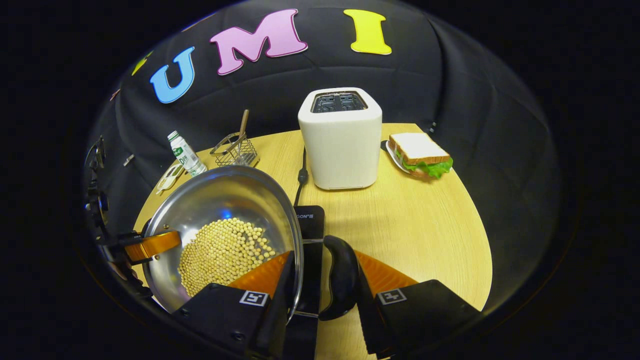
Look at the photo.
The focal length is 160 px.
Find the distance between the point at (358, 228) and the point at (424, 159).
[A] 301 mm [B] 124 mm [C] 193 mm [D] 470 mm
Answer: [C]
Find the distance between the point at (224, 171) and the point at (242, 280).
[A] 79 mm [B] 38 mm [C] 163 mm
Answer: [C]
Find the distance between the point at (414, 216) and the point at (377, 89).
[A] 412 mm [B] 594 mm
Answer: [B]
How far from the camera would you say the point at (424, 159) is?
[A] 165 mm [B] 261 mm
Answer: [B]
Estimate the camera's range to the point at (377, 89).
[A] 1119 mm [B] 2346 mm [C] 254 mm [D] 533 mm
Answer: [D]
From where the camera stands, is the point at (398, 131) or the point at (224, 171) closer?
[A] the point at (398, 131) [B] the point at (224, 171)
Answer: [B]
What distance separates the point at (358, 228) from the camera?
[A] 249 mm [B] 1908 mm [C] 491 mm [D] 968 mm
Answer: [A]
